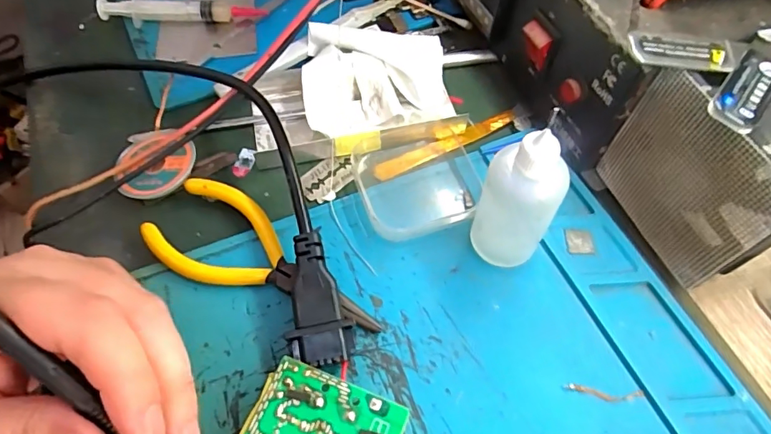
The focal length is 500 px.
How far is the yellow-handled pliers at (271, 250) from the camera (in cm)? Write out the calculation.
Edges: (146, 245), (379, 323)
Actual size parallel to the image plane ≈ 12.3 cm
Apparent size = sqrt((379 - 146)^2 + (323 - 245)^2) = 246 px
Distance from the camera = focal length * actual size / apparent size = 500 * 12.3 / 246 = 25.0 cm
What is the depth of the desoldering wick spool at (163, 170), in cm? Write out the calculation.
Edges: (115, 162), (195, 162)
Actual size parallel to the image plane ≈ 4.5 cm
Apparent size = 195 - 115 = 80 px
Distance from the camera = focal length * actual size / apparent size = 500 * 4.5 / 80 = 28.1 cm
